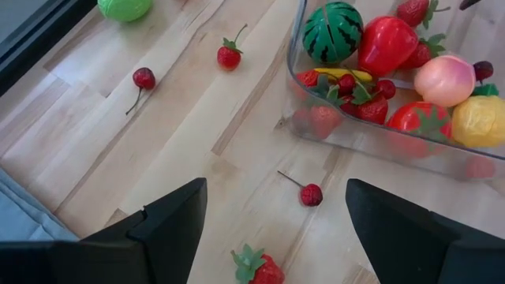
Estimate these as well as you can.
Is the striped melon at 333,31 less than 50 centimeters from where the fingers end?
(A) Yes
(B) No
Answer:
A
